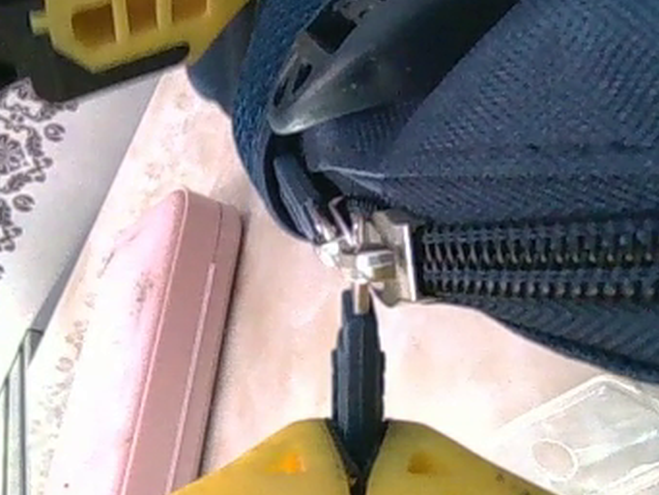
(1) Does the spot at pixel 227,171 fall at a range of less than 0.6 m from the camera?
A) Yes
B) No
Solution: A) Yes
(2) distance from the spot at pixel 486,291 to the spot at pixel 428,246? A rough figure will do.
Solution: 0.01 m
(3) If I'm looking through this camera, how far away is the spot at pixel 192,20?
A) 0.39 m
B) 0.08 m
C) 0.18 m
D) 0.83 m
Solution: C) 0.18 m
